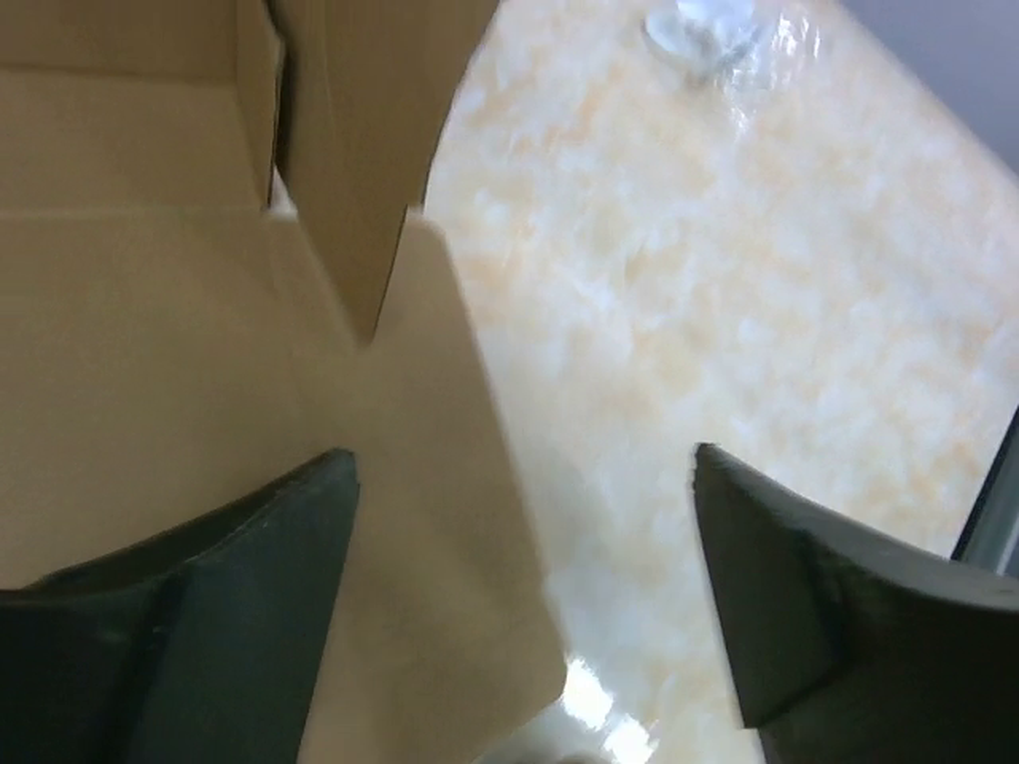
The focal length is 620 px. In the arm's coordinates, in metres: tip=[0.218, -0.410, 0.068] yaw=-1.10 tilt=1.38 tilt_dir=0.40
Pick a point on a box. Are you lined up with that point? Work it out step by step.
Box: at (199, 341)
Spot straight below the gripper: (468, 516)
Error right in the picture ≈ -0.085 m
Error up in the picture ≈ 0.042 m
Picture right, in the arm's axes = (cos(yaw), sin(yaw)) = (cos(-1.10), sin(-1.10)) = (0.454, -0.891)
Picture up, in the arm's axes = (-sin(yaw), cos(yaw)) = (0.891, 0.454)
Move = error right * picture right + error up * picture up = -0.085 * (0.454, -0.891) + 0.042 * (0.891, 0.454) = (-0.001, 0.095) m
New position = tip + move = (0.218, -0.410) + (-0.001, 0.095) = (0.217, -0.315) m
Distance to move = sqrt((-0.001)^2 + 0.095^2) = 0.095 m
Lined up (within 0.02 m)? 0.095 >= 0.02, so no
